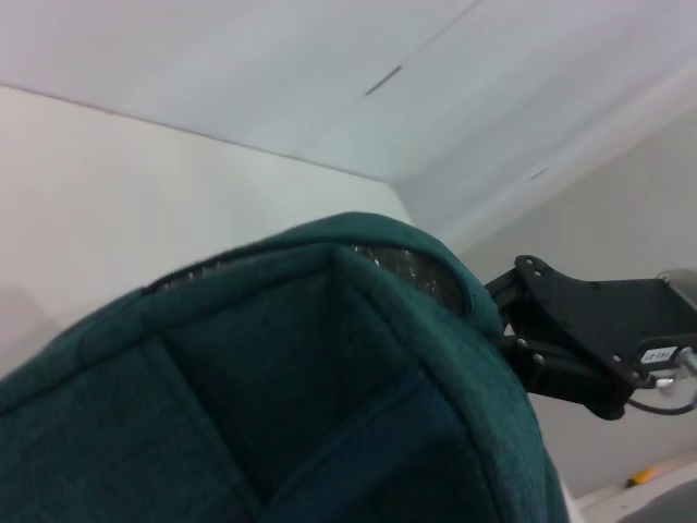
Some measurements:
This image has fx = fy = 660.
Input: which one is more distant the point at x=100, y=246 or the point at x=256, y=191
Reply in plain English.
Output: The point at x=256, y=191 is the more distant one.
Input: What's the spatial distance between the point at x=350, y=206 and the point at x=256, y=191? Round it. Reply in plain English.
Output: Roughly 7 in.
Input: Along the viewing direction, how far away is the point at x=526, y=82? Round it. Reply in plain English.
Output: That's 31 in.
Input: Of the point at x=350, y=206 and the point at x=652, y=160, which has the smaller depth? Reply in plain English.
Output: The point at x=350, y=206 is closer.
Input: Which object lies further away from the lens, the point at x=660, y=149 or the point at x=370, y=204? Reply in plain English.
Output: The point at x=660, y=149, by depth.
